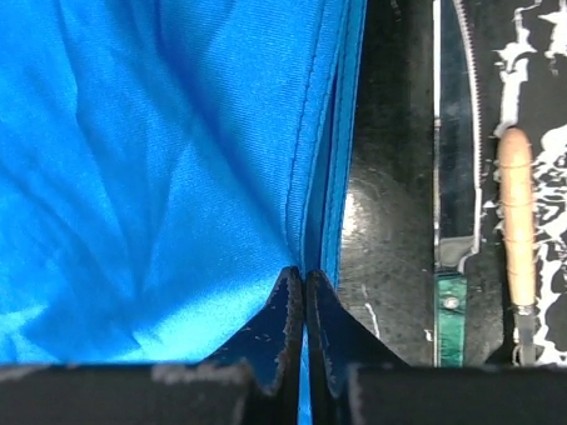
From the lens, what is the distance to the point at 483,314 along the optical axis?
21.5cm

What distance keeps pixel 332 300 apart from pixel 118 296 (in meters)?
0.134

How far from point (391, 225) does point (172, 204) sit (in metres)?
0.088

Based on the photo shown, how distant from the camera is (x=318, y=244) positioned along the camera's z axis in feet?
0.565

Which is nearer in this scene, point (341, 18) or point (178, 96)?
point (341, 18)

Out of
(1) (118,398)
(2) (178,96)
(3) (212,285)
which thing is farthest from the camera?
(3) (212,285)

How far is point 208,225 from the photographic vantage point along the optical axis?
193 mm

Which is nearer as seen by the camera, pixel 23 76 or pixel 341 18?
pixel 341 18

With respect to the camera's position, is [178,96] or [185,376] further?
[178,96]

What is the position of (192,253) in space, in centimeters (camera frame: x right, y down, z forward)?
(-3.6, 1.6, 19.9)

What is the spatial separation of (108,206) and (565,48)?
0.182 metres

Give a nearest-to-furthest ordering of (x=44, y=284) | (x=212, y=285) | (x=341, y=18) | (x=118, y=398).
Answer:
(x=118, y=398), (x=341, y=18), (x=212, y=285), (x=44, y=284)

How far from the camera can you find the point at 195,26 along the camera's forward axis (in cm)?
16.7

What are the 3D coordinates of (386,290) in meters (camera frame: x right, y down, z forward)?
(0.045, 0.034, 0.214)

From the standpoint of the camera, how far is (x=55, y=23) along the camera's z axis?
17.4 cm

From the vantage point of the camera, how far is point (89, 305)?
222mm

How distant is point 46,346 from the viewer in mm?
234

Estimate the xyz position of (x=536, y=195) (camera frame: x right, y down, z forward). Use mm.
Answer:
(101, -7, 189)

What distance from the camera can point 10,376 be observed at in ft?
0.113

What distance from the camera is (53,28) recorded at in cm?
17.5

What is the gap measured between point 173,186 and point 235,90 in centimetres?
4.6

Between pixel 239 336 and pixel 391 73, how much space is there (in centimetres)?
11.9

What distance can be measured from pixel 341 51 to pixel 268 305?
0.302ft
